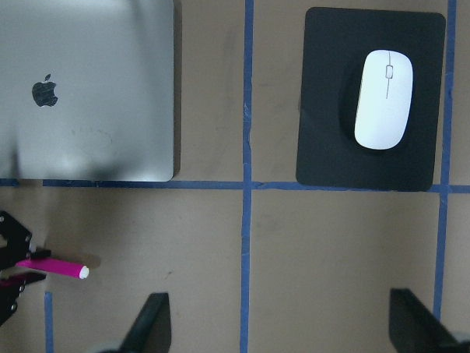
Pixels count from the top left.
**Question:** What is the forward (approach-axis) distance from the jaw tips to the mouse?
**Answer:** 26.0 cm

**Question:** Left or right of the claw is the mouse?
**Answer:** Right

**Question:** What vertical offset, in the gripper frame, lies between the mouse and the gripper's approach axis?
**Answer:** 10.8 cm up

